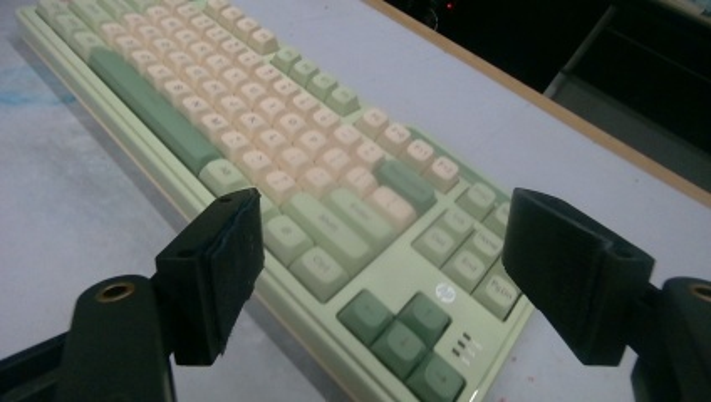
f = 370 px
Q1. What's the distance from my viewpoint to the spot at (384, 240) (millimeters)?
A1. 183

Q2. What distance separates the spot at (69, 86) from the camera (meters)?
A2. 0.231

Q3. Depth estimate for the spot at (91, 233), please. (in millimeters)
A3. 175

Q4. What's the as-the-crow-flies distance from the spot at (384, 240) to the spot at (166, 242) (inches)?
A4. 4.3

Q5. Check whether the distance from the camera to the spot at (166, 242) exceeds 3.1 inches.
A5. yes

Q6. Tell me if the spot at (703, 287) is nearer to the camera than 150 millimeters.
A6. yes

